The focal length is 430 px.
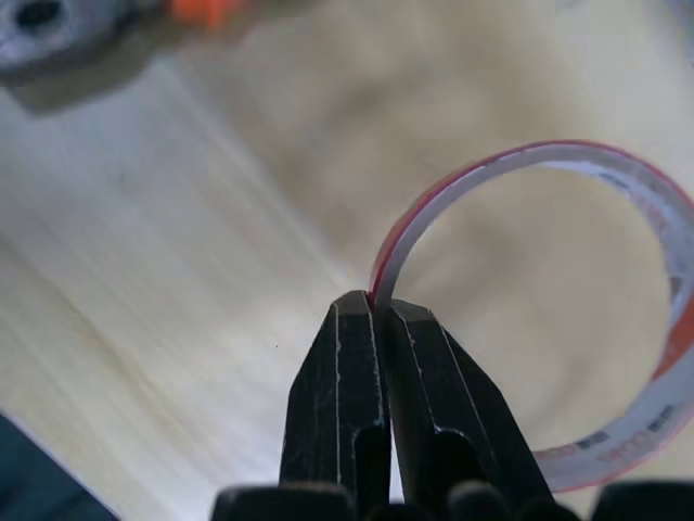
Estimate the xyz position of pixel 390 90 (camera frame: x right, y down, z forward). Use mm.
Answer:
(19, -65, 163)

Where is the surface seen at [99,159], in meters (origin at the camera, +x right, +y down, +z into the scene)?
(-0.083, -0.035, 0.145)

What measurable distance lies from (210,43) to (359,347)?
126mm

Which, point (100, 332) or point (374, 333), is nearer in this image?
point (374, 333)

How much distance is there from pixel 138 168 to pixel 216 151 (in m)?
0.028

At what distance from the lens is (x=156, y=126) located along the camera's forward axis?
14.8 cm

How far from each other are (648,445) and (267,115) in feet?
0.496

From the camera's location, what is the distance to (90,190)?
145 millimetres

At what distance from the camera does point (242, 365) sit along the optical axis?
0.516 feet

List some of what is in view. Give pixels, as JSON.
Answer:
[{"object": "tape", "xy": [564, 315]}]

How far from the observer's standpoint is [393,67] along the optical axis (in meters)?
0.162

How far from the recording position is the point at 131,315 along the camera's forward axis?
14.9 cm

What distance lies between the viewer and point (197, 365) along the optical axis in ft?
0.505

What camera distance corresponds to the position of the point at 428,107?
166 millimetres

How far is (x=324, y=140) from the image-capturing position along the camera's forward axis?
6.27 inches

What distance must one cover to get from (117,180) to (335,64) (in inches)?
3.48

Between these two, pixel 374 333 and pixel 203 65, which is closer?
pixel 374 333
